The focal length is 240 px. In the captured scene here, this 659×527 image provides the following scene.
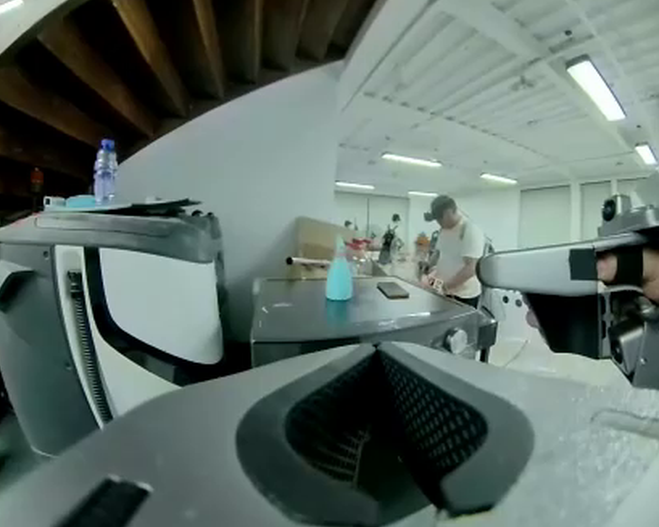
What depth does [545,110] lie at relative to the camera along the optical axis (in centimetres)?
175.2

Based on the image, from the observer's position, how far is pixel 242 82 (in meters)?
1.485

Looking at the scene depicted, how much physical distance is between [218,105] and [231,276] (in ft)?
4.125

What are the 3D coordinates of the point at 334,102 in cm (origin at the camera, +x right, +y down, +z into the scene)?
(-0.1, -135.4, 178.3)

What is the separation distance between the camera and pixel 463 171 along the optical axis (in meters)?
4.292

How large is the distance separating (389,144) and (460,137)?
121.2 cm

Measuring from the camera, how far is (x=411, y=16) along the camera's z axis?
0.938m

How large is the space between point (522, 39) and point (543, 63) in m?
0.277

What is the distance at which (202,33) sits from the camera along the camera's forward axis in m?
0.781

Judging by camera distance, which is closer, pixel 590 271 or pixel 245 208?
pixel 590 271

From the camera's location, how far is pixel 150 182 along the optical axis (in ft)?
4.958

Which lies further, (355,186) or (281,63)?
(355,186)

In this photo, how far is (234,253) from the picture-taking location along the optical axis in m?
1.807

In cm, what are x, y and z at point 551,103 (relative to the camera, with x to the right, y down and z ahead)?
(240.6, -168.1, 159.8)

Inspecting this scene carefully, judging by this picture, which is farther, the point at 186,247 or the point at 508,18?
the point at 508,18

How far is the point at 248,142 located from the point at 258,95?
377mm

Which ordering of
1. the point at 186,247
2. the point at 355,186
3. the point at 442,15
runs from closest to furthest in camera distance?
the point at 186,247 → the point at 442,15 → the point at 355,186

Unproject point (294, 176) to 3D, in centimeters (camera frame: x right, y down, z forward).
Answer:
(-29.1, -66.9, 183.0)

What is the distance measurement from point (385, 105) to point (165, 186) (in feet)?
8.035

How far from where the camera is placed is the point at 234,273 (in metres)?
1.836

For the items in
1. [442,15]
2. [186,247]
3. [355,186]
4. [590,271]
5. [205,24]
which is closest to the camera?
[590,271]

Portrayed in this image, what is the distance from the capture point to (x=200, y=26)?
2.417 ft

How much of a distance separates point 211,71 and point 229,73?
0.315 metres
